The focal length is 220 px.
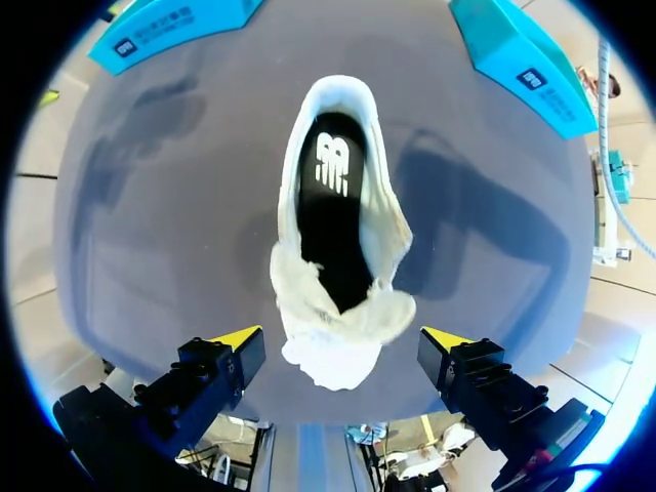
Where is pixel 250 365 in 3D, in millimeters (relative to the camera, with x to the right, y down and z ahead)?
(-44, 54, 86)

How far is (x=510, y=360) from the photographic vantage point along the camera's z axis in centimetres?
31.0

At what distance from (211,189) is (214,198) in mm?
12

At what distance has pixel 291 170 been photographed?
0.140m

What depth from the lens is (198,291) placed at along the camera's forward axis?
0.220 meters

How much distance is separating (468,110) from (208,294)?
1.464 ft

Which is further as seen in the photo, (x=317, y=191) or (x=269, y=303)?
(x=269, y=303)

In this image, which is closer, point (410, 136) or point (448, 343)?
point (448, 343)

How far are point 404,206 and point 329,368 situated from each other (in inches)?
7.55

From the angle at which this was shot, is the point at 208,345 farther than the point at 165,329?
No

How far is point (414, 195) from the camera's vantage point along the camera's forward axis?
24.0 cm

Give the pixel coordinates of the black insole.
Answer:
(334, 224)

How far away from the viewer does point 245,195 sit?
0.707 ft

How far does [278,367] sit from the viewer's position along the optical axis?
24.3cm

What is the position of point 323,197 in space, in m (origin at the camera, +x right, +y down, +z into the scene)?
(-0.017, -0.049, 0.190)

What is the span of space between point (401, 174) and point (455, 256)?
0.417 feet

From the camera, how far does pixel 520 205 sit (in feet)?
0.872

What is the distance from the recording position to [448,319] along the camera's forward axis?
267 millimetres
